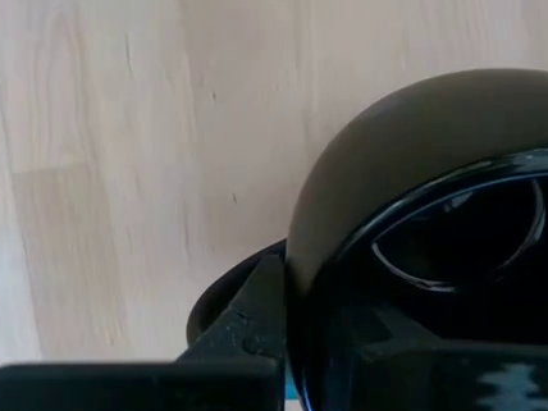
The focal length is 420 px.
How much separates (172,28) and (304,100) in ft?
0.221

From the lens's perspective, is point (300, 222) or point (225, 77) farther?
point (225, 77)

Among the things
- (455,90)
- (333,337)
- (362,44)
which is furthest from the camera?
(362,44)

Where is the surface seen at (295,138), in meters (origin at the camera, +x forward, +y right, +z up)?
(0.183, 0.009, 0.029)

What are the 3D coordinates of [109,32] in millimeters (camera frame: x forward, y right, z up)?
(185, -75, 79)

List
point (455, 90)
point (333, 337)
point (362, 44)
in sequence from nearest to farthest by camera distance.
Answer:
point (333, 337), point (455, 90), point (362, 44)

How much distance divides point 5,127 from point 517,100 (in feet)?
0.677

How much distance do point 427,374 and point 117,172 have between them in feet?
0.572

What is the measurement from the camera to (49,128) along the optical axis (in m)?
0.189

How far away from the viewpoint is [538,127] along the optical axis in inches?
3.04

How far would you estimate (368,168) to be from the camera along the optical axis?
8.7 cm

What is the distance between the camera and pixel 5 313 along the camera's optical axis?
196 millimetres

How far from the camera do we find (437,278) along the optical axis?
144 mm

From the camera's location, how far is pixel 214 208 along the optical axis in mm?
187

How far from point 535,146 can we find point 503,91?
0.022m

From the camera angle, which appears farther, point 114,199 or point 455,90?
point 114,199

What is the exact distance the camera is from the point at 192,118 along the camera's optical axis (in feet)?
0.608

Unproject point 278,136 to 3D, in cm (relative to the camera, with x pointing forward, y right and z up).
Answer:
(18.4, 0.2, 3.0)

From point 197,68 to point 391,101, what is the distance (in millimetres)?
106

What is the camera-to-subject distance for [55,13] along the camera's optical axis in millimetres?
186

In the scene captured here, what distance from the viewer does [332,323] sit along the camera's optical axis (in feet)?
0.235

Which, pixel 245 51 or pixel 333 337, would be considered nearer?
pixel 333 337
